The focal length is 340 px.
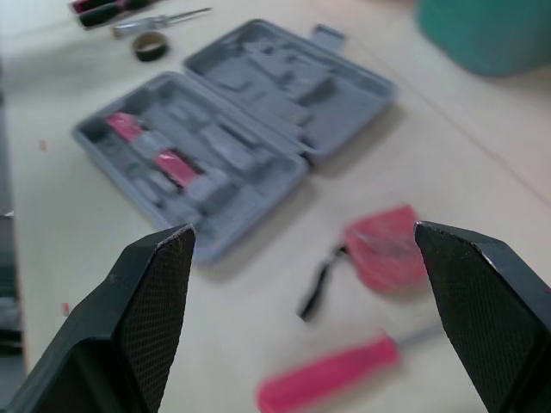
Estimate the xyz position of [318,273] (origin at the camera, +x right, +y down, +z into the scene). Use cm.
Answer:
(2.9, 4.7, 24.0)

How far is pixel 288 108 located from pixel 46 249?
23.9cm

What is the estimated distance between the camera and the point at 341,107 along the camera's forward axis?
32.4 centimetres

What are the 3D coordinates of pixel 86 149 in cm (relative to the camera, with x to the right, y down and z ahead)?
(-17.3, -5.2, 30.2)

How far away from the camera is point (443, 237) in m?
0.09

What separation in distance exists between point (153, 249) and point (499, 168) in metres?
0.30

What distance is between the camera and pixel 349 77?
0.34 meters

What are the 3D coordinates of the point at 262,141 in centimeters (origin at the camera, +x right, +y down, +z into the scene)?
(-1.4, -5.7, 29.5)

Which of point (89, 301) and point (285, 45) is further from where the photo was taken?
point (285, 45)

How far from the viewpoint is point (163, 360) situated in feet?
0.24

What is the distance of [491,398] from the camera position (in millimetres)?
67

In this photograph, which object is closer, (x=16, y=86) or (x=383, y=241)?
(x=383, y=241)

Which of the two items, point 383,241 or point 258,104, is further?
point 258,104

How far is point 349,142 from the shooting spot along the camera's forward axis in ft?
0.98

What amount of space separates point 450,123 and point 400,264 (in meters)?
0.16

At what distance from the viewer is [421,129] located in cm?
30.7

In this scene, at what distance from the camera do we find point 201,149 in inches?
11.93

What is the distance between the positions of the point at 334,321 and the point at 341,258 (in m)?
0.04

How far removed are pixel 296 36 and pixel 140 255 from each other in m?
0.36

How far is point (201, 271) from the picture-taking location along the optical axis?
0.24 metres

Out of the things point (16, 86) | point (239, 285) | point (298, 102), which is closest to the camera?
point (239, 285)

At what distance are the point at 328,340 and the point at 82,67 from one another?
1.338 feet

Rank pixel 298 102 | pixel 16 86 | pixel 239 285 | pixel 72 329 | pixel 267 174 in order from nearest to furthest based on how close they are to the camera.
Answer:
pixel 72 329 → pixel 239 285 → pixel 267 174 → pixel 298 102 → pixel 16 86
